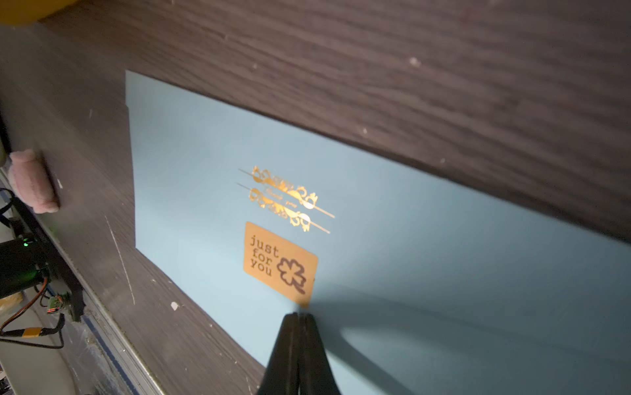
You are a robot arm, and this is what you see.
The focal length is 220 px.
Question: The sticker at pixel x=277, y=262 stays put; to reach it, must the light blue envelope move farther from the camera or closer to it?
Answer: farther

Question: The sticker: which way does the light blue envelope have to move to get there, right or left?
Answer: left

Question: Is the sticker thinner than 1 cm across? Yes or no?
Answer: no

